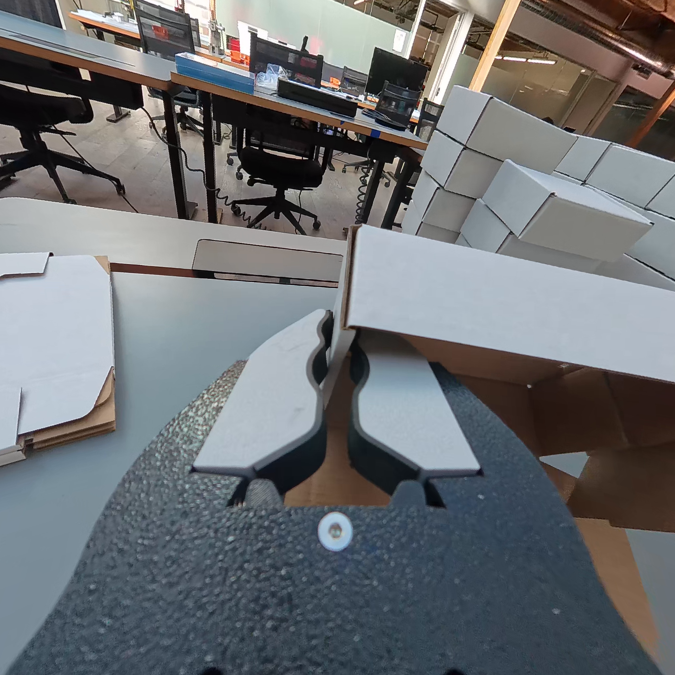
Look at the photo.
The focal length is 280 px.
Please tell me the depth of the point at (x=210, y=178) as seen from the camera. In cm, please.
That's 169.1 cm.
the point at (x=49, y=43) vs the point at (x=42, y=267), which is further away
That would be the point at (x=49, y=43).
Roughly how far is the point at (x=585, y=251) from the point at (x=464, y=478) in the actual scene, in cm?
Approximately 42.6 cm.
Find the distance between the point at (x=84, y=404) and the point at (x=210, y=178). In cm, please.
About 186.5 cm apart.
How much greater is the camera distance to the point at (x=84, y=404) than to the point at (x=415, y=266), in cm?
It's 12.1 cm farther away.
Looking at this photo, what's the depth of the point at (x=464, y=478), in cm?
Depth: 6.1 cm.
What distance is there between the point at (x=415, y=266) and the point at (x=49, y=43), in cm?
Roughly 188.3 cm in a straight line.
